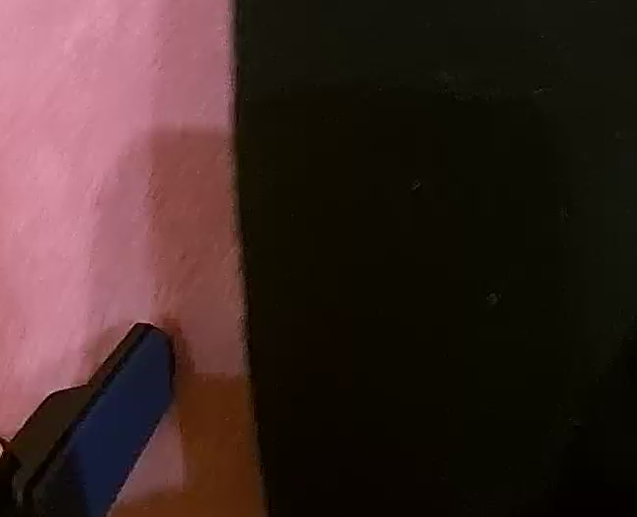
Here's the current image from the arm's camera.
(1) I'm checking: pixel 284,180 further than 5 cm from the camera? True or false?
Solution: true
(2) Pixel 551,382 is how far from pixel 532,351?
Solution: Somewhere around 0.8 cm.
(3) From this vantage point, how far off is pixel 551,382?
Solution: Its depth is about 11.4 cm.
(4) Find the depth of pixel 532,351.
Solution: Pixel 532,351 sits about 11.4 cm away.
